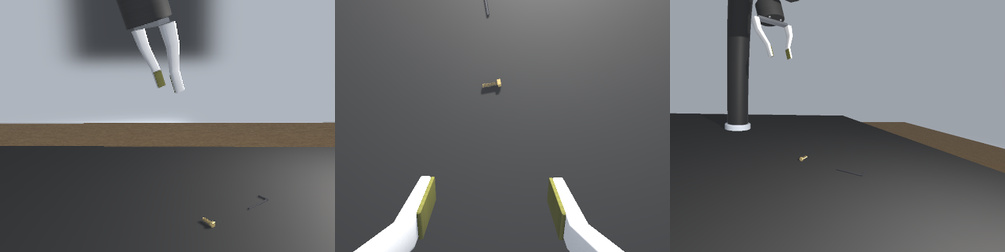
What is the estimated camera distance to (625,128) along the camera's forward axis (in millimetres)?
373

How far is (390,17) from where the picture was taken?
0.372 meters

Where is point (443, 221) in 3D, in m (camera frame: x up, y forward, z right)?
(-0.135, 0.381, -0.085)

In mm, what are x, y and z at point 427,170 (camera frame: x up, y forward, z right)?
(-64, 379, -109)

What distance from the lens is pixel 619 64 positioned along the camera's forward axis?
370 millimetres

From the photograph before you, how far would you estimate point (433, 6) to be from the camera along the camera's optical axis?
371 mm

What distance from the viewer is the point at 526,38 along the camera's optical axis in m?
0.370

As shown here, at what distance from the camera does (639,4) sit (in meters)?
0.366

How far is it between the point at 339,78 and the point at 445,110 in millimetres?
165

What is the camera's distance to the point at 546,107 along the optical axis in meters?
0.373

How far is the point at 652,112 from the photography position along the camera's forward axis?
37.1cm

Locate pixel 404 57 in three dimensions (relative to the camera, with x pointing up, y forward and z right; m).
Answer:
(0.100, 0.374, -0.144)

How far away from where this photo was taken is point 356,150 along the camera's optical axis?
0.379 m
